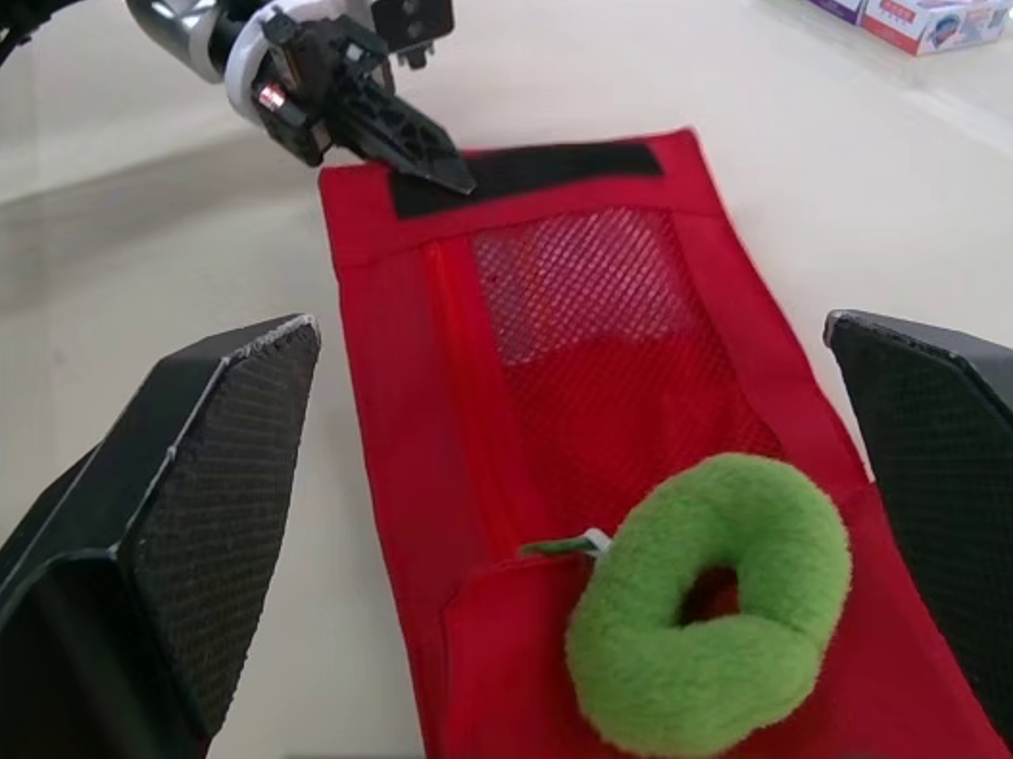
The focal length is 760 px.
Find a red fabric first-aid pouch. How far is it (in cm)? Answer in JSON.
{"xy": [569, 335], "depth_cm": 30.8}
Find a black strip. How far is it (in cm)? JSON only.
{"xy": [521, 171], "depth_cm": 37.0}
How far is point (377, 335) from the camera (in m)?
0.31
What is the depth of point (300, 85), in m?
0.34
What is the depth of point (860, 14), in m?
0.57
